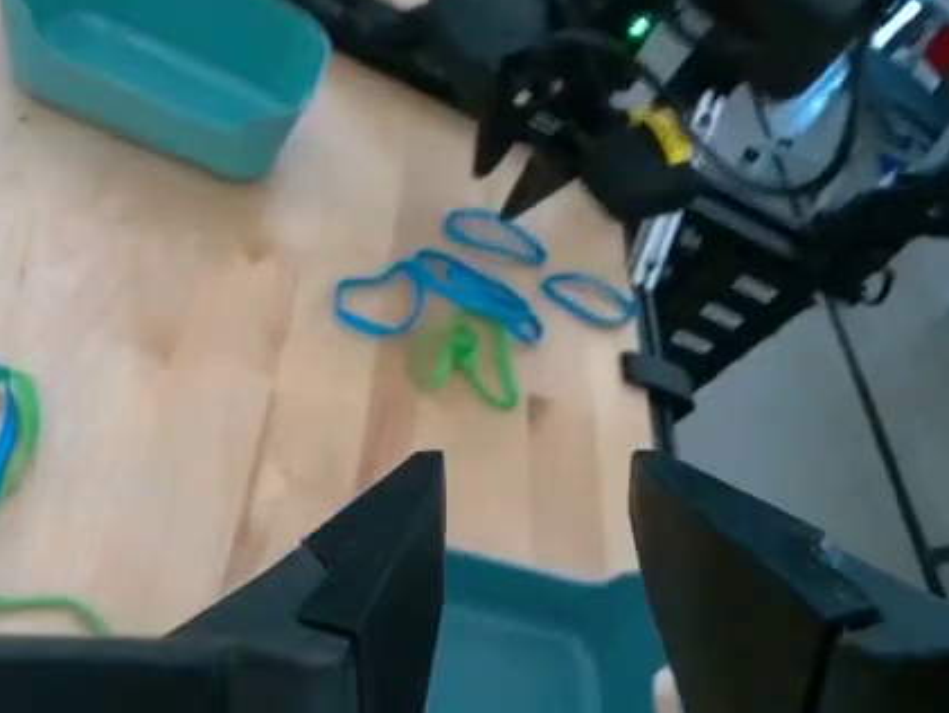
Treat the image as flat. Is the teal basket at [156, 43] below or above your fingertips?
Above
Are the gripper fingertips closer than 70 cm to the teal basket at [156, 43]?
Yes
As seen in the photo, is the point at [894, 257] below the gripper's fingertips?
No
